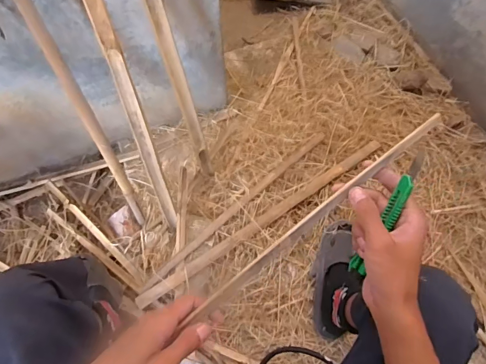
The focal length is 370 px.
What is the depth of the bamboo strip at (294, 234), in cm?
41.0
